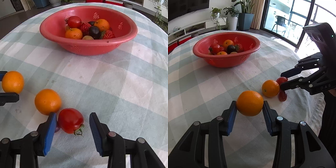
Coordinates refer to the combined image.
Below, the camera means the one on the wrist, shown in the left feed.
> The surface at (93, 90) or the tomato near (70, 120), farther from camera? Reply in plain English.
Between the surface at (93, 90) and the tomato near (70, 120), the greater distance from the camera belongs to the surface at (93, 90).
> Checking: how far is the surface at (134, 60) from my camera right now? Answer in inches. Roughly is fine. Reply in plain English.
The surface at (134, 60) has a depth from the camera of 7 inches.
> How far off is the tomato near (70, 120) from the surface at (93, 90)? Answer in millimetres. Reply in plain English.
The distance from the surface at (93, 90) to the tomato near (70, 120) is 63 millimetres.
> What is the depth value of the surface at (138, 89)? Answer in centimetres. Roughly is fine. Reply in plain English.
Measured from the camera, the surface at (138, 89) is 15 centimetres away.
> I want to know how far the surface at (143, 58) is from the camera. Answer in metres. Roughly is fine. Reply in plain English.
The depth of the surface at (143, 58) is 0.19 metres.
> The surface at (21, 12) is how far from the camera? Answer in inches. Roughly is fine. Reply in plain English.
The camera sees the surface at (21, 12) at a depth of 81 inches.
